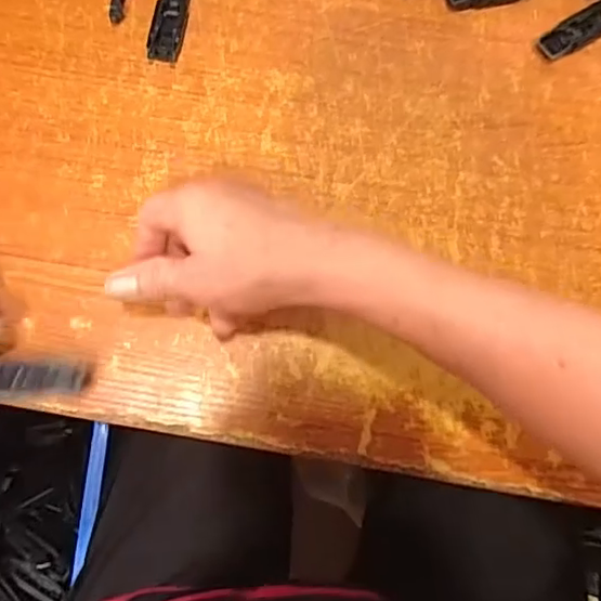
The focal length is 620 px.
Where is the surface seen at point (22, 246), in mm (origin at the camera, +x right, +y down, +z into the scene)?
(-182, -35, 383)

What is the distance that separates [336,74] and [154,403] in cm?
25.8

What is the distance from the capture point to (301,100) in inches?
16.75

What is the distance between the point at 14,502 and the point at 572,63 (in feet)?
2.194

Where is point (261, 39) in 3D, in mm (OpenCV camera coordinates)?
(-28, -190, 430)

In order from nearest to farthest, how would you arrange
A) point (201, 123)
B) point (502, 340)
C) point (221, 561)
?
point (502, 340)
point (201, 123)
point (221, 561)

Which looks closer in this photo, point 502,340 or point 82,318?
point 502,340

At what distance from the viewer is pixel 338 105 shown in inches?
16.88

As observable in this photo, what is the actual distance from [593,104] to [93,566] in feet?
1.575

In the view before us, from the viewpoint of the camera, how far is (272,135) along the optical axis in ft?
1.370

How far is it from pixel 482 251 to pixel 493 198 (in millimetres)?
39

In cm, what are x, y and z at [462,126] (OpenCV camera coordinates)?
(11.2, -12.3, 43.6)

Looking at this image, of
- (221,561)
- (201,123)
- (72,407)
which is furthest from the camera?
(221,561)

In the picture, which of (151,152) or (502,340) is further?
(151,152)

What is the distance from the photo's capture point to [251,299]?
299mm

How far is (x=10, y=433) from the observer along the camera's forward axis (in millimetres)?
675

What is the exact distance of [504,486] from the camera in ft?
1.293

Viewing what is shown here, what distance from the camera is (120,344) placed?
38.0 centimetres

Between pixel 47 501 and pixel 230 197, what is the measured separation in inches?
20.04

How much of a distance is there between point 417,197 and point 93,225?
0.217 metres

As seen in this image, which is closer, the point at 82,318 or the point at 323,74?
the point at 82,318

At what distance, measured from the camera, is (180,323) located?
0.387 metres

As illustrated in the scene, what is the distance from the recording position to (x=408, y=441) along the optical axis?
15.41 inches
